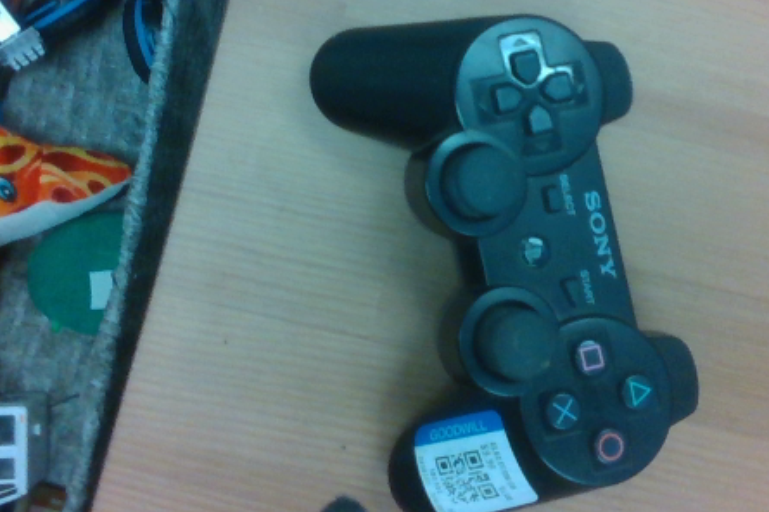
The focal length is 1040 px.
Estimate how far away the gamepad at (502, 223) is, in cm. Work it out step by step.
Physical size ≈ 13.8 cm
Edge pixels: (462, 20), (557, 496)
Apparent size = sqrt((557 - 462)^2 + (496 - 20)^2) = 485 px
Distance = focal length * physical size / apparent size = 1040 * 13.8 / 485 = 29.6 cm
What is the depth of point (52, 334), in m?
0.777
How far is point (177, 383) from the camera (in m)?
0.330
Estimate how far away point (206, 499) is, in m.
0.328
